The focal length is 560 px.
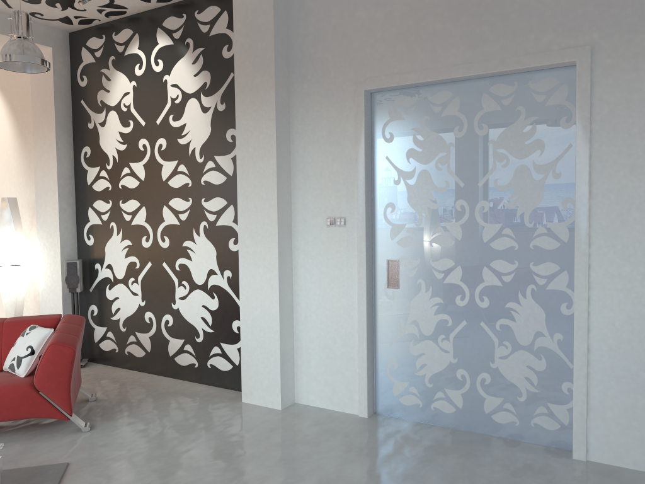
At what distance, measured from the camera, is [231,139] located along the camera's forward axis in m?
4.84

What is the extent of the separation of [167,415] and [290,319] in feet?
3.97

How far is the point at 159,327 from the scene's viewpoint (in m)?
5.42

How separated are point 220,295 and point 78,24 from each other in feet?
10.4

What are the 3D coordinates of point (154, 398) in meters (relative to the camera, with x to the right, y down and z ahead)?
(-1.44, 1.34, 4.79)

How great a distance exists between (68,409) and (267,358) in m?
1.49

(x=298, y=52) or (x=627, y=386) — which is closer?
(x=627, y=386)

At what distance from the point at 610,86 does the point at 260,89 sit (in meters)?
2.47

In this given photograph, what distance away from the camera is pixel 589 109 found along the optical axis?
11.0ft

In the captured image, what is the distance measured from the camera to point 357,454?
11.9ft

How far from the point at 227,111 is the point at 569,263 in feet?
9.82

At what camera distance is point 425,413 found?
4140mm

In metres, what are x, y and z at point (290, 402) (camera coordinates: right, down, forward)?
(-0.27, 1.31, 4.57)

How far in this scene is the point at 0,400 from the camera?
151 inches

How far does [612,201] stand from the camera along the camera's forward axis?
3347mm

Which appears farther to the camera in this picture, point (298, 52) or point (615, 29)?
point (298, 52)

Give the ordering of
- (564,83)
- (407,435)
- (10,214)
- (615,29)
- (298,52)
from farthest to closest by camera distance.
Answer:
1. (10,214)
2. (298,52)
3. (407,435)
4. (564,83)
5. (615,29)

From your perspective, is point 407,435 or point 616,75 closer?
point 616,75

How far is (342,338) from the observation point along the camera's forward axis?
4.37 meters

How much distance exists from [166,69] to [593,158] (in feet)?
12.3

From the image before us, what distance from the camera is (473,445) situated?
3746 mm

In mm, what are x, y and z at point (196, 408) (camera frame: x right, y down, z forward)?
(-1023, 1350, 4525)

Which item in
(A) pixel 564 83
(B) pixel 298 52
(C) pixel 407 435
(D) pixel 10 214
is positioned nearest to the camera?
(A) pixel 564 83
